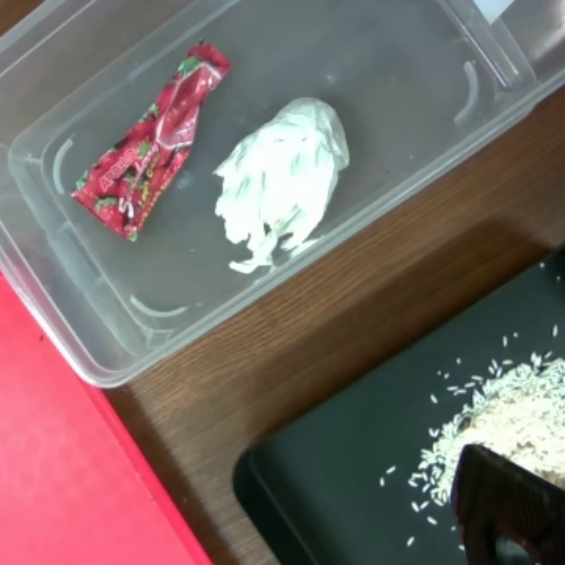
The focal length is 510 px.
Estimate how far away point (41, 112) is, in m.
0.352
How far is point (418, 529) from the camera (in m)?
0.334
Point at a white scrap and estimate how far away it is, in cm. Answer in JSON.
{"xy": [284, 164], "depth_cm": 31.6}
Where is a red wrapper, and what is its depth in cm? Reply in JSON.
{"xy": [121, 187], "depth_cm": 34.5}
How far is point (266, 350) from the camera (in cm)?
35.0
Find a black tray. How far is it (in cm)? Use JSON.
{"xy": [333, 520], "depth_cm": 34.0}
